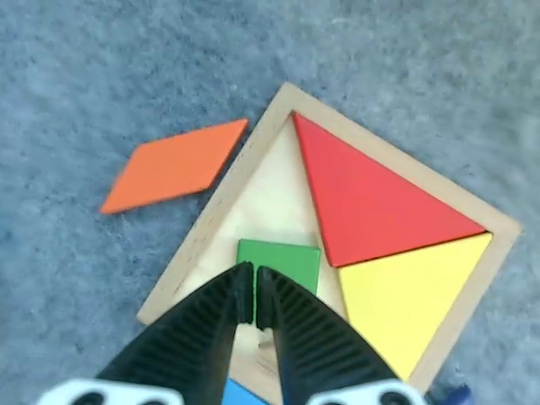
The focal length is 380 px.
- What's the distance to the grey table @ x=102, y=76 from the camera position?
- ~172 mm
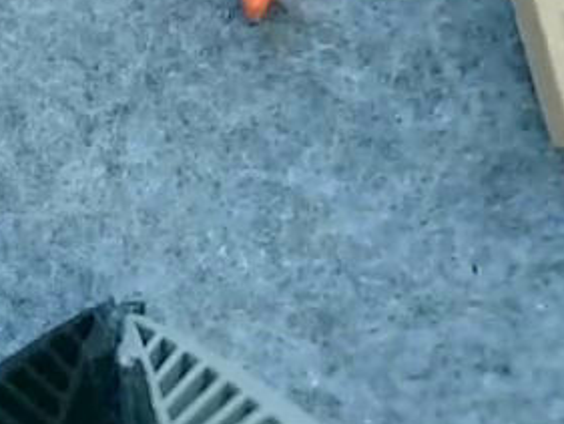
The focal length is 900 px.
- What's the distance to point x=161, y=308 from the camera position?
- ~132 mm
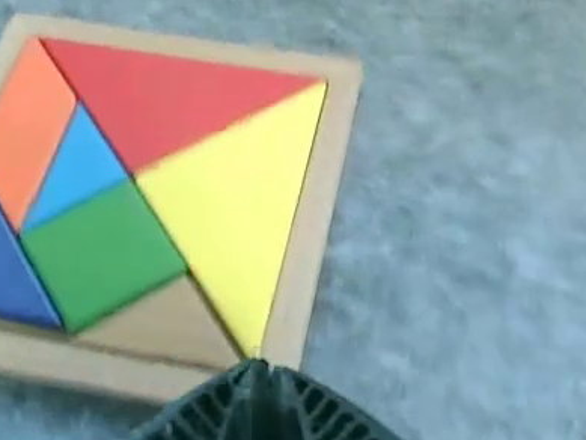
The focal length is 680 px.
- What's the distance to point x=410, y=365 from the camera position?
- ~186 mm
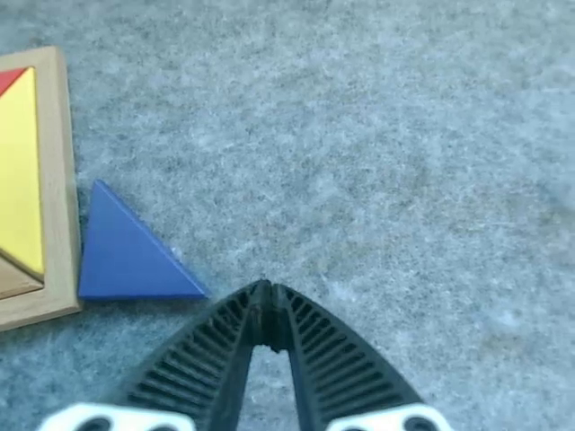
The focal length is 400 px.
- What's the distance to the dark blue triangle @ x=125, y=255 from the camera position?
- ~151 mm
